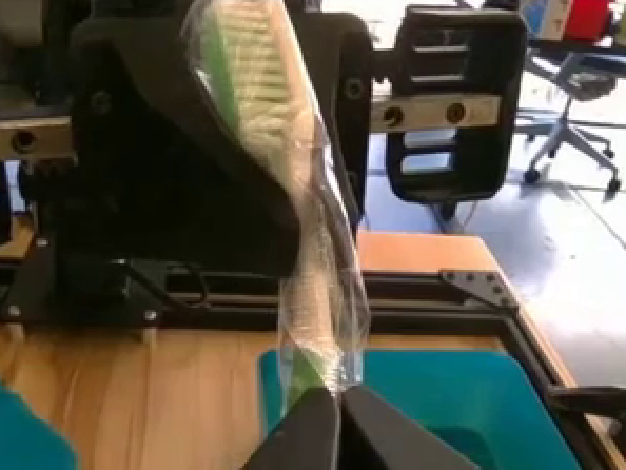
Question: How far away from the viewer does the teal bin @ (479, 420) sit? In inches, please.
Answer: 18.2 in

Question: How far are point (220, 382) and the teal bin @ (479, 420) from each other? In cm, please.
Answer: 19.6 cm

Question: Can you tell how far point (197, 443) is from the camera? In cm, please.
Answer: 46.3 cm

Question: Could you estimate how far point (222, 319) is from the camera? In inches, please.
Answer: 22.9 in

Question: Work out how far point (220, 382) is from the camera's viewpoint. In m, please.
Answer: 0.522 m

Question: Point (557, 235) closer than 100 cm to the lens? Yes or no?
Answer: no

